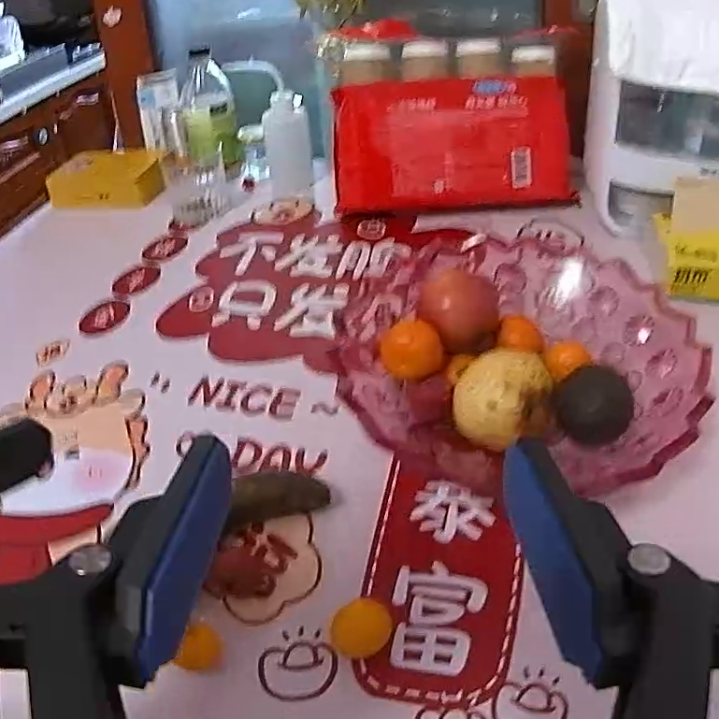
The breadth of the small orange seen at column 413, row 352 is about 1.8 inches.
For the fruit bowl seen at column 580, row 297 versus the small orange seen at column 413, row 352, closer to the camera is the small orange.
